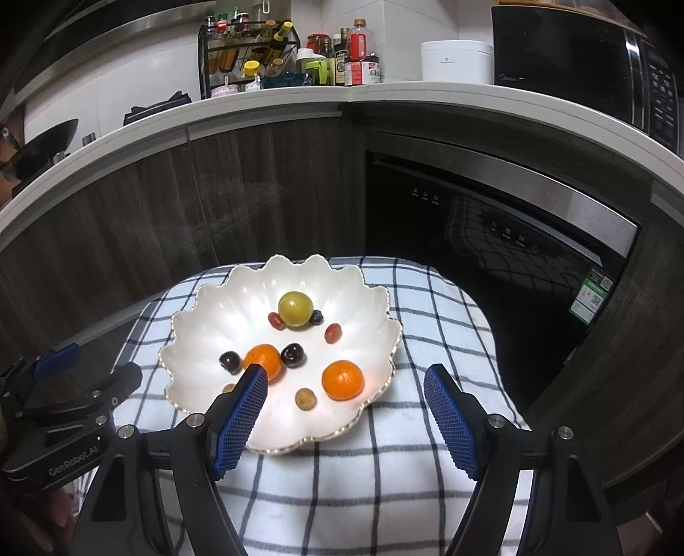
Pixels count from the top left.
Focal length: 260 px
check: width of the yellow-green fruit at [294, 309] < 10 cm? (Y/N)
Y
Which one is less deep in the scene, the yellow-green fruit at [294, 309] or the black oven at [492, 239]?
The yellow-green fruit sits closer.
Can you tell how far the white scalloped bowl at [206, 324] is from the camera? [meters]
About 0.329 m.
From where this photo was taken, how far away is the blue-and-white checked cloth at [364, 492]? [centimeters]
19.9 cm or so.
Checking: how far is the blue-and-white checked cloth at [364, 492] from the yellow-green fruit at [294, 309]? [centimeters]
It comes to 23.4 cm.
